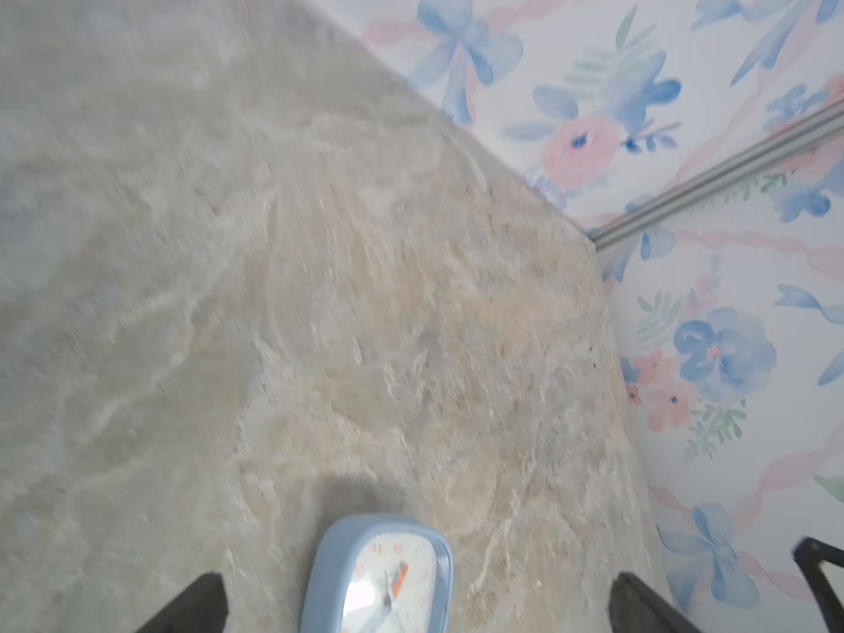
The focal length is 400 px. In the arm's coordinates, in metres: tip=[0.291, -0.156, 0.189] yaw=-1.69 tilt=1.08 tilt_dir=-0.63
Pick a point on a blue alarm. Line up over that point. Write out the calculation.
Blue alarm: pixel (374, 617)
Going straight down, the gripper lands at: (195, 567)
Error right in the image ≈ 0.095 m
Error up in the image ≈ -0.027 m
Image right, in the arm's axes = (cos(yaw), sin(yaw)) = (cos(-1.69), sin(-1.69)) = (-0.119, -0.993)
Image up, in the arm's axes = (-sin(yaw), cos(yaw)) = (0.993, -0.119)
Move = error right · image right + error up · image up = 0.095 · (-0.119, -0.993) + (-0.027) · (0.993, -0.119) = (-0.038, -0.091) m
New position = tip + move = (0.291, -0.156) + (-0.038, -0.091) = (0.253, -0.247) m
Distance to move = √((-0.038)² + (-0.091)²) = 0.099 m
Lined up before the move (within 0.02 m)? 0.099 ≥ 0.02, so no
